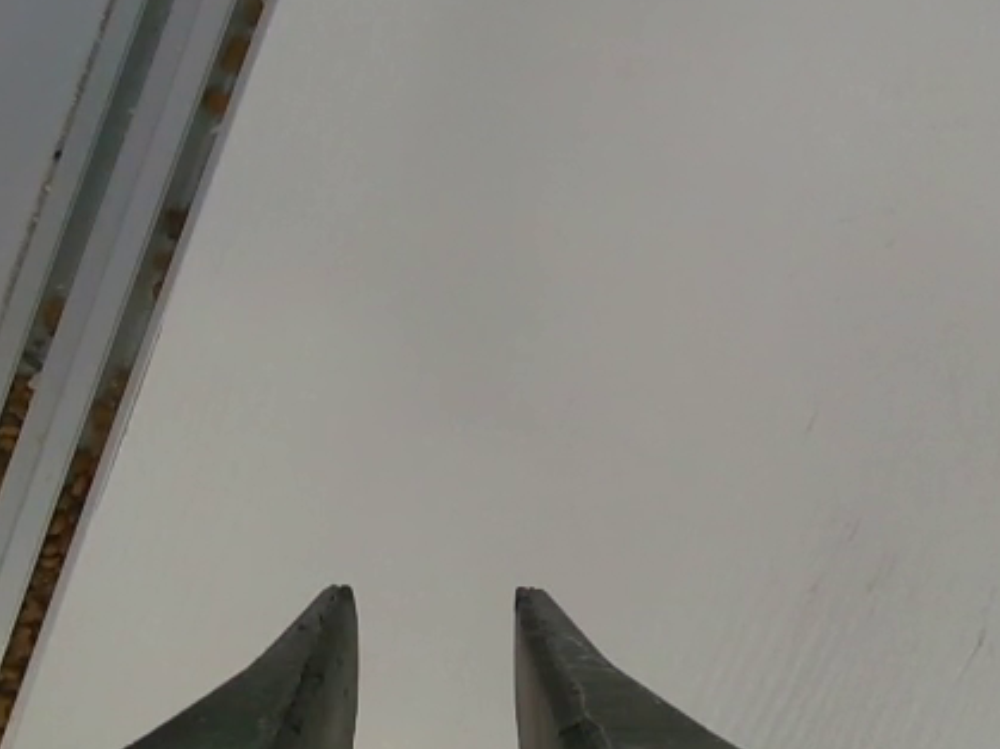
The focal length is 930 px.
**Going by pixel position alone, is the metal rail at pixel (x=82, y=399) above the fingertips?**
Yes.

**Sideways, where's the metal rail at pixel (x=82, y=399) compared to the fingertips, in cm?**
Roughly 10.8cm to the left.

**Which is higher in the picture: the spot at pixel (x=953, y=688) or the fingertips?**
The fingertips are higher in the picture.

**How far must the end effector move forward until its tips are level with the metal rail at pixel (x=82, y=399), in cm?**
Around 12.4cm to go.

